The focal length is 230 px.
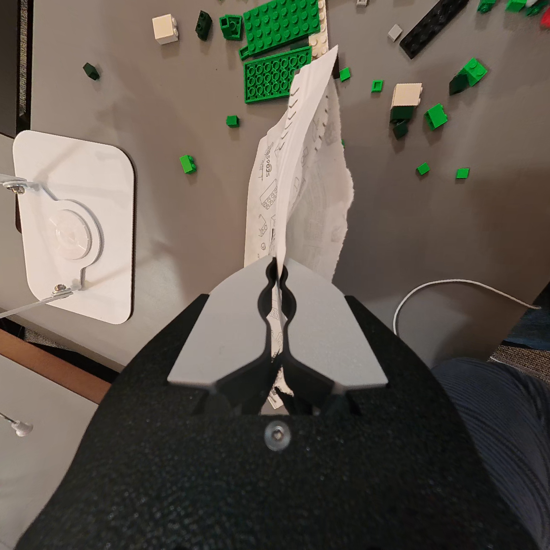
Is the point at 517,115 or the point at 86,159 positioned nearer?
the point at 517,115

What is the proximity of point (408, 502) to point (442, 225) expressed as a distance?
0.240 m

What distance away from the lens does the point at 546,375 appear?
2.727 ft

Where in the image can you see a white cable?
(447,281)

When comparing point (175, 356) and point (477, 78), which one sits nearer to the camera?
point (175, 356)

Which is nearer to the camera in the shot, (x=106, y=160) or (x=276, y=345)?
(x=276, y=345)

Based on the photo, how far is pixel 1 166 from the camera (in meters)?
0.299

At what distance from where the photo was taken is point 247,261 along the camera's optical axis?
0.247 metres

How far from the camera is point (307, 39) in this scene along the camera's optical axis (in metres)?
0.205

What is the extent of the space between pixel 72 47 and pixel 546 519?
0.538 metres

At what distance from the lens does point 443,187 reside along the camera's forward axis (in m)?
0.212

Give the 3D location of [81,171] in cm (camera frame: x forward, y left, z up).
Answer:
(27.5, 23.0, 12.4)

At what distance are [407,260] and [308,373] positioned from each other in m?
0.211

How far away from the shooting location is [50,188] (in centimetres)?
28.8

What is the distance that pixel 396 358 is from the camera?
0.233ft

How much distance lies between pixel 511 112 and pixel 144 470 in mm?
314

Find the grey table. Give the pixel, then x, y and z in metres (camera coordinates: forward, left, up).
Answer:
(178,149), at (0.250, 0.105, 0.137)

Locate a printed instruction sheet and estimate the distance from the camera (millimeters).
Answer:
(300,178), 116 millimeters

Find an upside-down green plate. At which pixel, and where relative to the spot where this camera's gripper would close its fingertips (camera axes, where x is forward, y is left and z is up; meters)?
(270, 78), offset (0.067, 0.005, 0.170)

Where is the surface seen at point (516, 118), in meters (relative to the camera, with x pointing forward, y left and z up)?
(0.190, -0.199, 0.129)

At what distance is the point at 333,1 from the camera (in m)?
0.195
